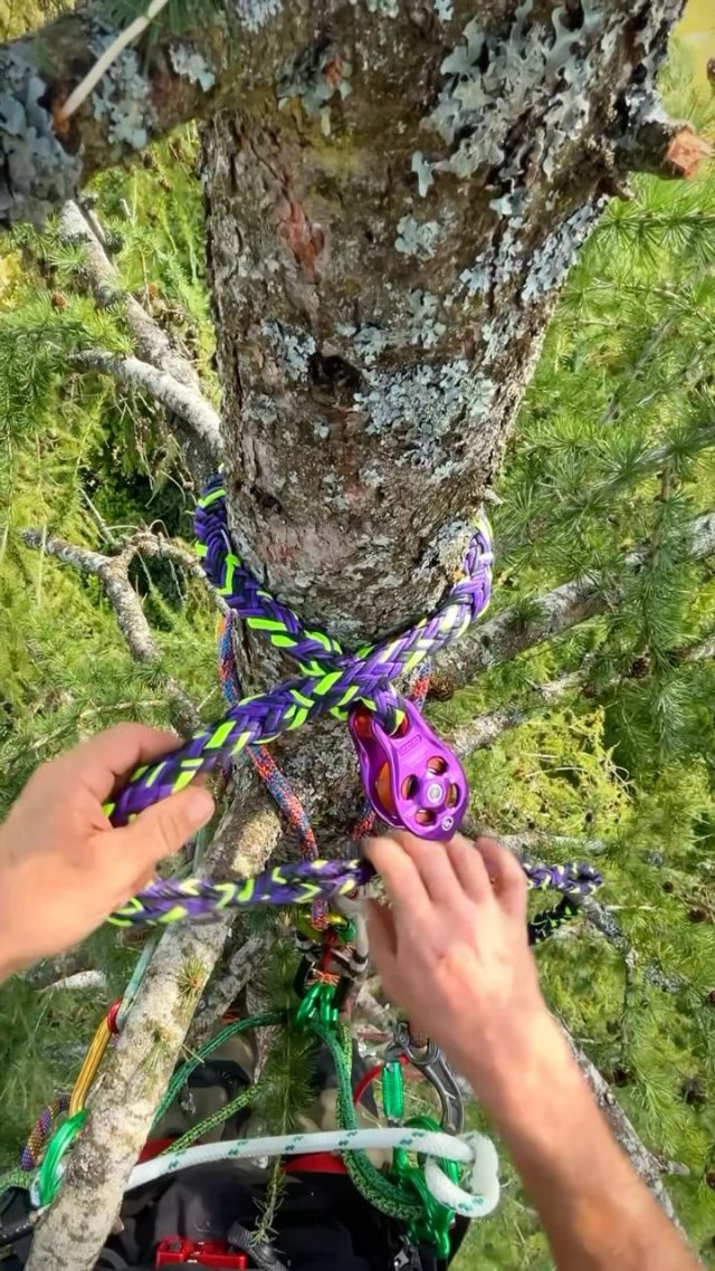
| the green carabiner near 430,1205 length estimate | 0.119 m. |
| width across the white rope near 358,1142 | 0.014 m. |
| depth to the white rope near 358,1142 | 0.849 m. |
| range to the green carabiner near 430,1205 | 0.879 m. |
